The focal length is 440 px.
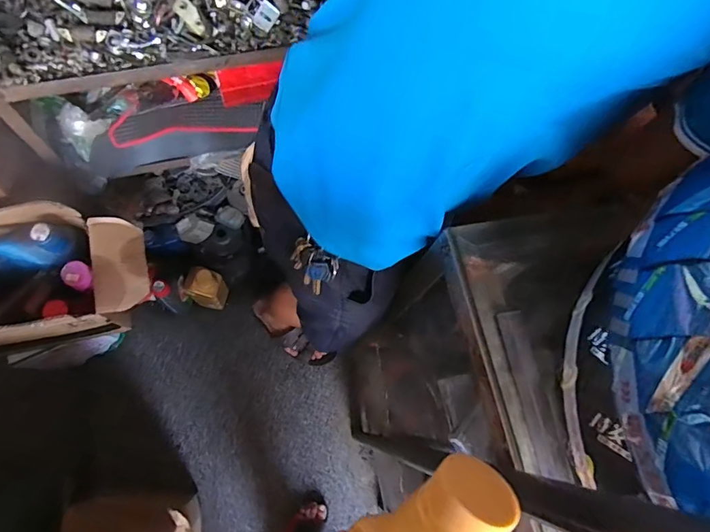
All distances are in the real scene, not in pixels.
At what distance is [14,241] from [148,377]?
54.3cm

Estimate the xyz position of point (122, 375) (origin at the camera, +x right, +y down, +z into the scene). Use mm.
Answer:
(-650, 308, 1168)

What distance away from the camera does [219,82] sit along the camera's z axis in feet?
2.681

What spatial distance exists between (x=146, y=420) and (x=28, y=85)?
0.852 m

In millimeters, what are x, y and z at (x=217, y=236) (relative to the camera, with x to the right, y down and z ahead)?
(-377, -80, 1162)

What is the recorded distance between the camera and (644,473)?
302 millimetres

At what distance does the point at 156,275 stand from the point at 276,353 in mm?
399

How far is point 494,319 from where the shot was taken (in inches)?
17.72

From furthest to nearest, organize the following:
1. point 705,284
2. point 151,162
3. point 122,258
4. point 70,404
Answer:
point 70,404, point 151,162, point 122,258, point 705,284

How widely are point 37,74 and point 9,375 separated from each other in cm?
97.3

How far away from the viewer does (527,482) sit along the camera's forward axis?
0.328 meters

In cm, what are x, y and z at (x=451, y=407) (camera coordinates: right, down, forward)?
(13.2, 19.8, 62.9)

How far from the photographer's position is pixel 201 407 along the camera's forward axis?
1.196 m

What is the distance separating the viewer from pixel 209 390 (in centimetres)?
121.6

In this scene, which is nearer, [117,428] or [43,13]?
[43,13]

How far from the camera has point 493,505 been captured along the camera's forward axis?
22.3 centimetres

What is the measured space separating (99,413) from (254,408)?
40.5cm

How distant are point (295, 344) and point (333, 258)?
2.644 ft

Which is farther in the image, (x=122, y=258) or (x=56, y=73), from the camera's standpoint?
(x=122, y=258)

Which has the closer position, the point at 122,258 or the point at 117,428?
the point at 122,258

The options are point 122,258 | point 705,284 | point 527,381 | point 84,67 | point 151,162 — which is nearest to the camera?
point 705,284

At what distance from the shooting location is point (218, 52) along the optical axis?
717 mm

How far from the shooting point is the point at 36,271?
2.663 feet
